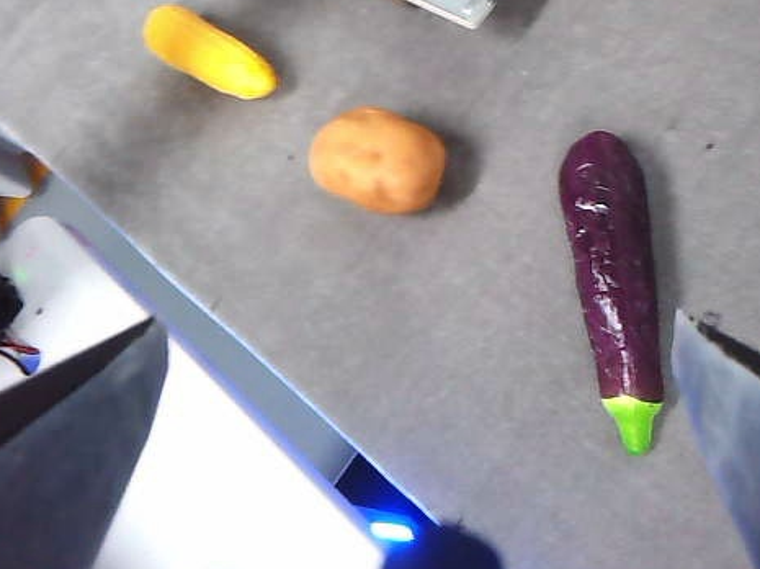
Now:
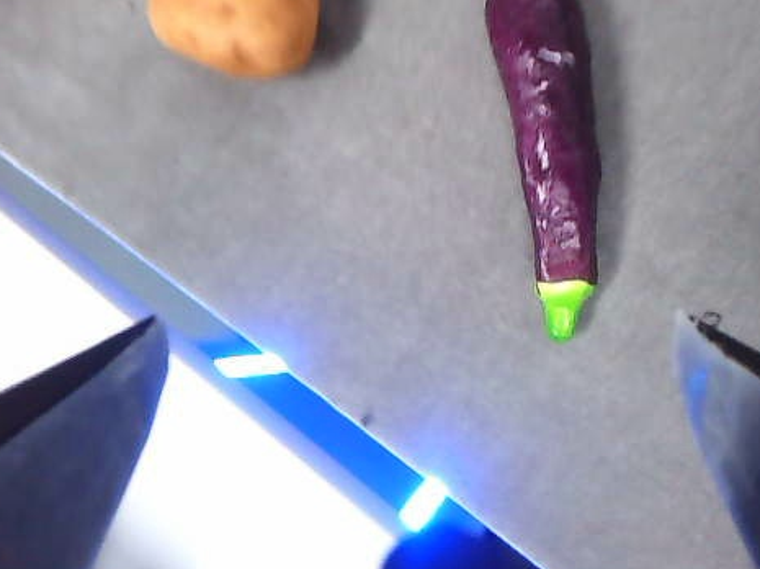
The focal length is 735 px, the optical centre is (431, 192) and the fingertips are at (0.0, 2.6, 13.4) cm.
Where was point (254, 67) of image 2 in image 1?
[390, 202]
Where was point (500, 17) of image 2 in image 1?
[578, 172]
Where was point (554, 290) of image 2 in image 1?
[620, 403]
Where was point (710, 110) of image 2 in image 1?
out of view
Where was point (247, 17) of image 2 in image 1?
[391, 161]
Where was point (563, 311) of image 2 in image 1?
[636, 427]
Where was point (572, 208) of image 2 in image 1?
[645, 330]
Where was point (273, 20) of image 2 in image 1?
[411, 165]
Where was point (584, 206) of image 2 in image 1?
[651, 331]
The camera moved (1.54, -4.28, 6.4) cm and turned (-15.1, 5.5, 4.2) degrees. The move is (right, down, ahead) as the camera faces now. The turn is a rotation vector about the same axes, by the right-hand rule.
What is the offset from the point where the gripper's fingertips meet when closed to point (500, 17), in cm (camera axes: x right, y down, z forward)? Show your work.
Same point in image 1: (578, 172)
Lens distortion: small
Corrected for the turn = (578, 172) rotated by (15.1, -5.5, -4.2) degrees = (501, -35)
Parallax in y = -35 - 17 = -52 px
Pixels from centre = -35 - 192 = -227 px
Depth = (focal length * move down - pixels from centre * move ahead) / parallax = (735 * (-4.28) - (-227) * 6.4) / (-52) = (-3145.8 - (-1452.8)) / (-52) = -1693 / (-52) = 32.6 cm
Right of the camera = (x - centre x) * depth / focal length = (500 - 431) * 32.6 / 735 = 3.1 cm
Down from the camera = (y - centre y) * depth / focal length = (17 - 192) * 32.6 / 735 = -7.8 cm
From the fingertips = (right, down, depth) - fingertips = (3.1, -7.8, 32.6) - (0.0, 2.6, 13.4) = (3.1, -10.4, 19.2) cm
Between the fingers? no
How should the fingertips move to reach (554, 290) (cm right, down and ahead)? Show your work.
Same point in image 1: (620, 403)
Lens distortion: small
Corrected for the turn = (620, 403) rotated by (15.1, -5.5, -4.2) degrees = (548, 191)
Parallax in y = 191 - 290 = -99 px
Pixels from centre = 191 - 192 = -1 px
Depth = (focal length * move down - pixels from centre * move ahead) / parallax = (735 * (-4.28) - (-1) * 6.4) / (-99) = (-3145.8 - (-6.4)) / (-99) = -3139.4 / (-99) = 31.7 cm
Right of the camera = (x - centre x) * depth / focal length = (554 - 431) * 31.7 / 735 = 5.3 cm
Down from the camera = (y - centre y) * depth / focal length = (290 - 192) * 31.7 / 735 = 4.2 cm
From the fingertips = (right, down, depth) - fingertips = (5.3, 4.2, 31.7) - (0.0, 2.6, 13.4) = (5.3, 1.6, 18.3) cm
Between the fingers? no
